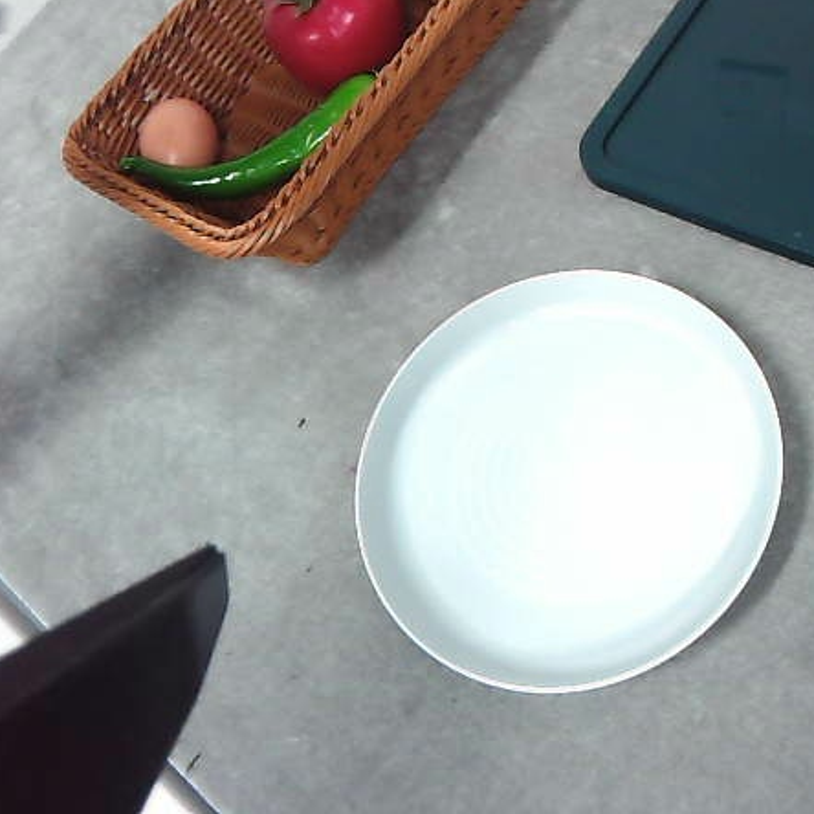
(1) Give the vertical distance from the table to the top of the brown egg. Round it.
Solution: Its top is 2 in up.
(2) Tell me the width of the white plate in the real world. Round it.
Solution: I'd estimate 7 in.
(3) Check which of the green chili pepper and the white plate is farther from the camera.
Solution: The green chili pepper is the more distant one.
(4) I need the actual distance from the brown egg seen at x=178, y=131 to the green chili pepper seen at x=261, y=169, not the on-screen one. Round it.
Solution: Close to 3 in.
